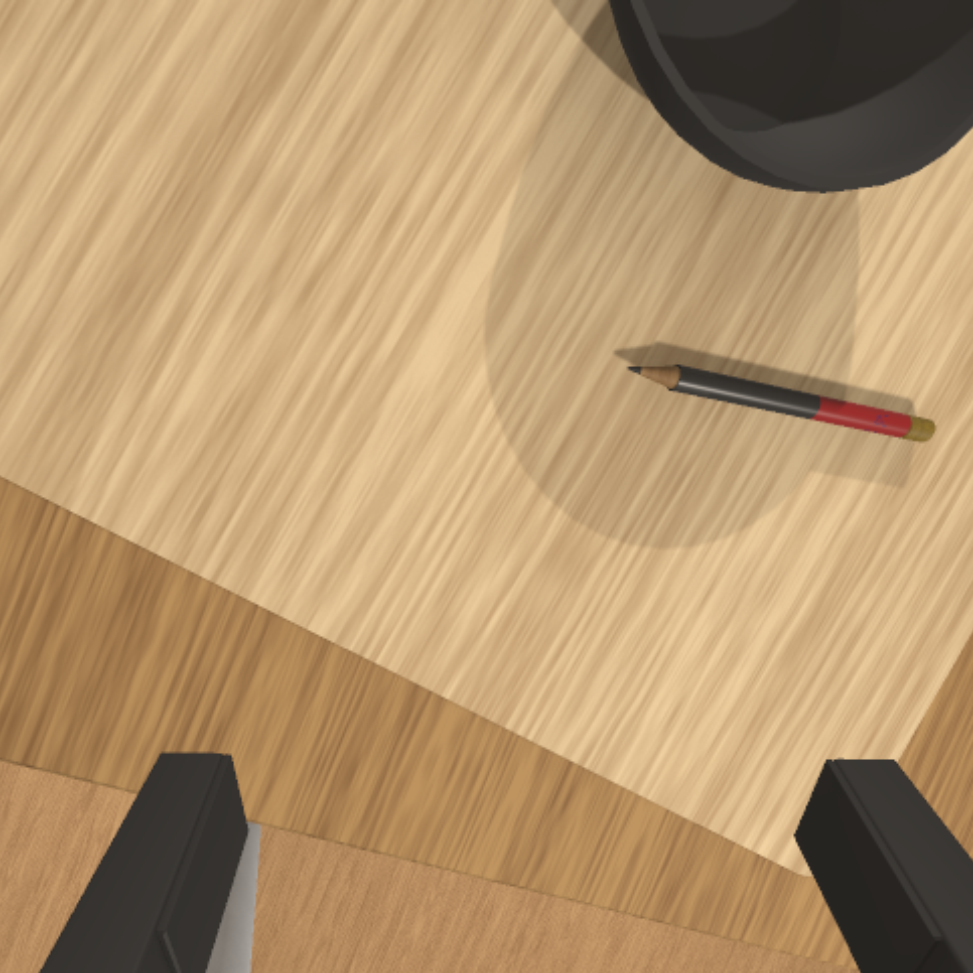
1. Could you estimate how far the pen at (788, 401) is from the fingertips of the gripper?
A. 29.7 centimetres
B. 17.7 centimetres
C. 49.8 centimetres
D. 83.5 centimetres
B. 17.7 centimetres
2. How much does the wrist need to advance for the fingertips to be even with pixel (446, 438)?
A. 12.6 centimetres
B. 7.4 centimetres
A. 12.6 centimetres
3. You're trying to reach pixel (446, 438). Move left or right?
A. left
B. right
A. left
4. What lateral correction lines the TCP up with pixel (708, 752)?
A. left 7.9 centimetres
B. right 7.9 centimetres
B. right 7.9 centimetres
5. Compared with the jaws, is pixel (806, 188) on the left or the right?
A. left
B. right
B. right
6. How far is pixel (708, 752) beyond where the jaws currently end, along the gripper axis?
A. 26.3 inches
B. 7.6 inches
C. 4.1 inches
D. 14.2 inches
C. 4.1 inches
